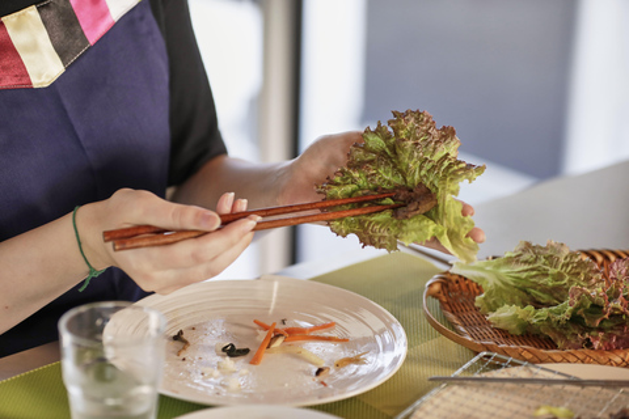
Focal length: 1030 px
* **spatial distance the surface at (585, 314) to the wooden chopstick pair located at (171, 237) (centimeters):** 32.0
* **spatial distance the white plate located at (277, 369) to the green string bracelet located at (83, 254) (centimeters):** 17.7
* **spatial distance the surface at (376, 211) to the surface at (385, 358) (centimeters):** 12.5
* **depth of the green string bracelet located at (83, 254) (centimeters):** 78.3
* **farther of the surface at (25, 216) and the white plate located at (277, 369):** surface at (25, 216)
* **depth reading for the surface at (385, 358) (centimeters):** 75.3
* **lens-to-wooden chopstick pair distance (centimeters):** 70.9
